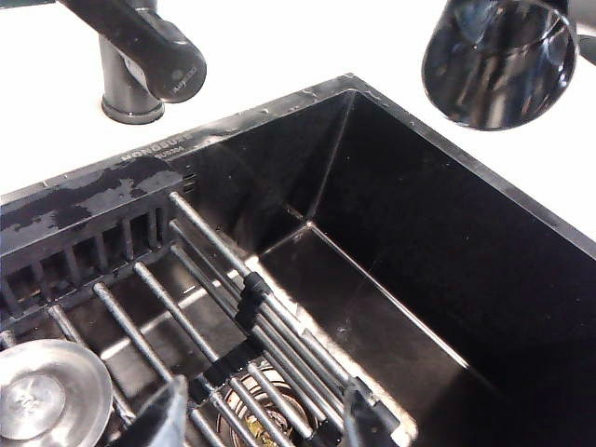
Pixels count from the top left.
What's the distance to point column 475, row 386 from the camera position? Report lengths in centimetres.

Its depth is about 48.3 cm.

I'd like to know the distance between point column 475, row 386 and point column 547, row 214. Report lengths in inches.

Roughly 8.5 in in a straight line.

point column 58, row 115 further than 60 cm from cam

no

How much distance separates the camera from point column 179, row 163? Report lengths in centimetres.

Somewhere near 32.9 cm.

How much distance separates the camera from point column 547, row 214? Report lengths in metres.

It's about 0.388 m away.

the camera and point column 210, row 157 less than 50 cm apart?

yes

